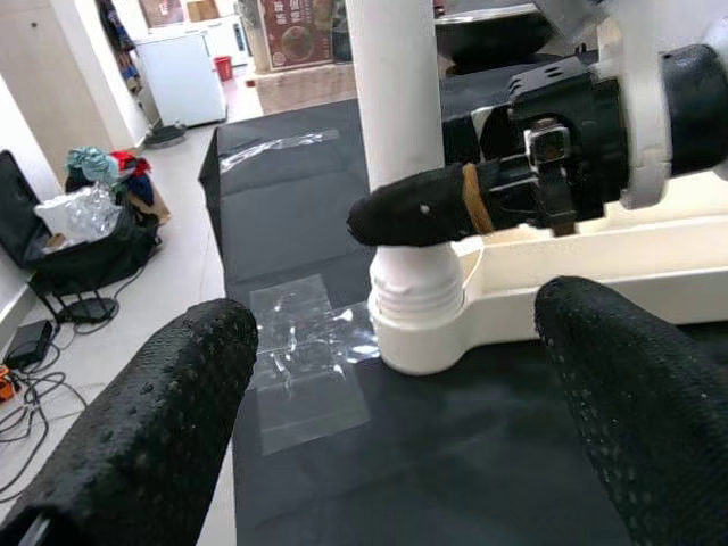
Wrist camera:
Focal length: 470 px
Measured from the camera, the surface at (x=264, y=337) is 11.8 in away.
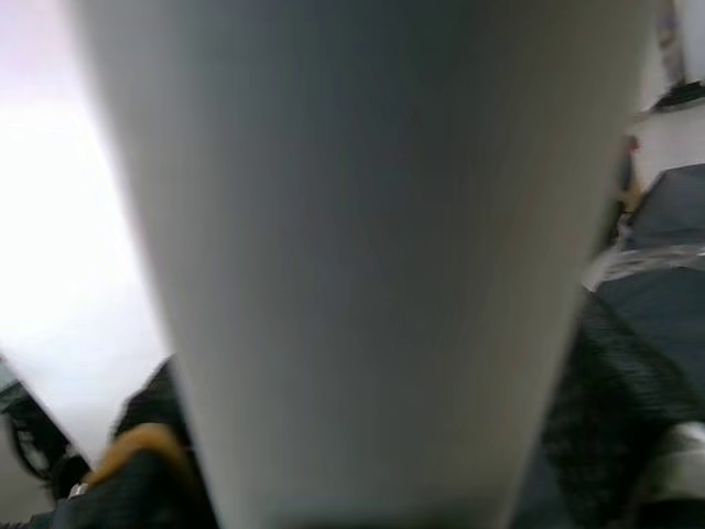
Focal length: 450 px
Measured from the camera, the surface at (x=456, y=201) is 2.1 in away.
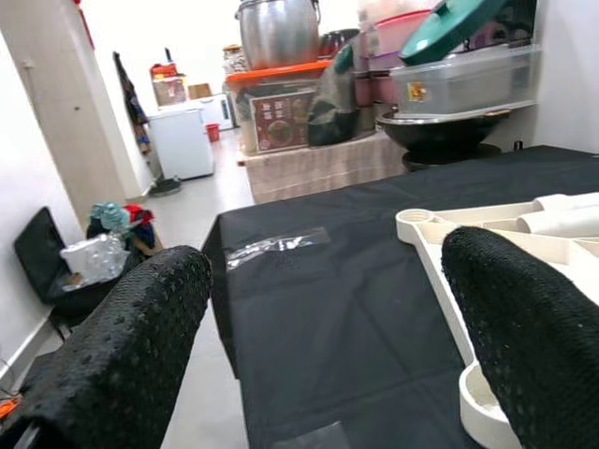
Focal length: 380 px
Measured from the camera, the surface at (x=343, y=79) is 51.6 in away.
